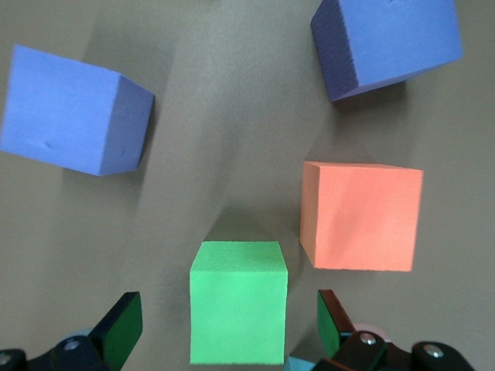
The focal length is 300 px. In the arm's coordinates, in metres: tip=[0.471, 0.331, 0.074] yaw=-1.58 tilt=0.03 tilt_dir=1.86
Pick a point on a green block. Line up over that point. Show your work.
Green block: at (240, 278)
Going straight down, the gripper lands at: (231, 281)
Gap right in the picture ≈ 0.005 m
Gap up in the picture ≈ 0.002 m
Picture right, in the arm's axes = (cos(yaw), sin(yaw)) = (cos(-1.58), sin(-1.58)) = (-0.009, -1.000)
Picture up, in the arm's axes = (-sin(yaw), cos(yaw)) = (1.000, -0.009)
Move = gap right × picture right + gap up × picture up = 0.005 × (-0.009, -1.000) + 0.002 × (1.000, -0.009) = (0.002, -0.005) m
New position = tip + move = (0.471, 0.331) + (0.002, -0.005) = (0.473, 0.326) m
Length of the move = √(0.002² + (-0.005)²) = 0.005 m
Lined up before the move (within 0.02 m)? 0.005 < 0.02, so yes
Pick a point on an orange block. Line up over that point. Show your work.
Orange block: at (360, 208)
Going straight down, the gripper lands at: (231, 281)
Gap right in the picture ≈ 0.077 m
Gap up in the picture ≈ 0.044 m
Picture right, in the arm's axes = (cos(yaw), sin(yaw)) = (cos(-1.58), sin(-1.58)) = (-0.009, -1.000)
Picture up, in the arm's axes = (-sin(yaw), cos(yaw)) = (1.000, -0.009)
Move = gap right × picture right + gap up × picture up = 0.077 × (-0.009, -1.000) + 0.044 × (1.000, -0.009) = (0.043, -0.077) m
New position = tip + move = (0.471, 0.331) + (0.043, -0.077) = (0.514, 0.254) m
Length of the move = √(0.043² + (-0.077)²) = 0.088 m
Lined up before the move (within 0.02 m)? 0.088 ≥ 0.02, so no
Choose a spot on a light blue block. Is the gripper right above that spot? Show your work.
Light blue block: at (76, 115)
Going straight down, the gripper lands at: (231, 281)
Gap right in the picture ≈ -0.086 m
Gap up in the picture ≈ 0.100 m
Picture right, in the arm's axes = (cos(yaw), sin(yaw)) = (cos(-1.58), sin(-1.58)) = (-0.009, -1.000)
Picture up, in the arm's axes = (-sin(yaw), cos(yaw)) = (1.000, -0.009)
Move = gap right × picture right + gap up × picture up = -0.086 × (-0.009, -1.000) + 0.100 × (1.000, -0.009) = (0.101, 0.085) m
New position = tip + move = (0.471, 0.331) + (0.101, 0.085) = (0.572, 0.416) m
Length of the move = √(0.101² + 0.085²) = 0.132 m
Lined up (within 0.02 m)? 0.132 ≥ 0.02, so no
